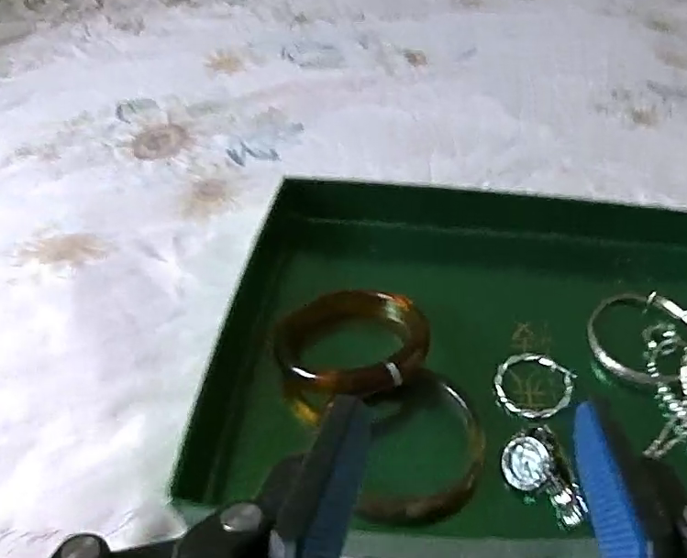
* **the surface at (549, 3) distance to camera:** 80 cm
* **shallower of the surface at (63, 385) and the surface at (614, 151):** The surface at (63, 385)
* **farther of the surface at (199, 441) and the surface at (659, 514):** The surface at (199, 441)
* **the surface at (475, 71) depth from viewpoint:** 56 cm
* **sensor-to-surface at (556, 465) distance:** 22 cm
